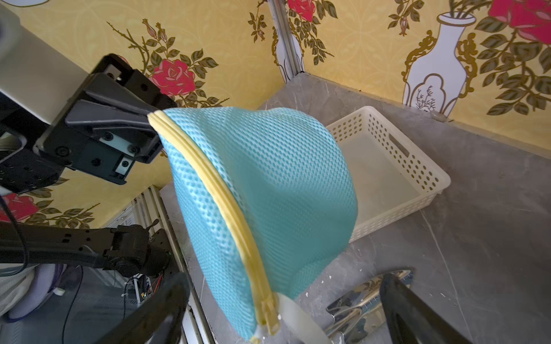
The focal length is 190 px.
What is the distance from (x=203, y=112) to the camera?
12.9 cm

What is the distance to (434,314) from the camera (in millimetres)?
67

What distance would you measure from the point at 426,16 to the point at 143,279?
878mm

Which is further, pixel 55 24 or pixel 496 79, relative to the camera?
pixel 55 24

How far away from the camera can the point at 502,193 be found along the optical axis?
38.1cm

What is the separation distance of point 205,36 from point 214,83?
133mm

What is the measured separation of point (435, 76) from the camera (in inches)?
18.42

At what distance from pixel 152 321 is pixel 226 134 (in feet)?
0.302

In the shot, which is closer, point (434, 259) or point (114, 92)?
point (114, 92)

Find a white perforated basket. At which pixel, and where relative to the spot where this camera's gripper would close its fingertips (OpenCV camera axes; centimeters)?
[402,166], offset (27.4, -6.4, 34.5)

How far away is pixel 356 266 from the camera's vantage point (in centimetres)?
38.7

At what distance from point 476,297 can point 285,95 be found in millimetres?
747

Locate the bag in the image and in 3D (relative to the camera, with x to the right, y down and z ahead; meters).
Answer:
[268, 184], at (-0.008, 0.007, 0.127)

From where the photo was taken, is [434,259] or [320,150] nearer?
[320,150]

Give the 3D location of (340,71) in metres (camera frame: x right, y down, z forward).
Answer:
(0.208, -0.332, 0.682)

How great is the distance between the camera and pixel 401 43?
47.9 centimetres

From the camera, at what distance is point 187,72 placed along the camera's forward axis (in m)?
0.631

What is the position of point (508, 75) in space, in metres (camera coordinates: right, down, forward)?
(0.436, -0.176, 0.372)

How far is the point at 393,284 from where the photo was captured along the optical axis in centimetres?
8.3
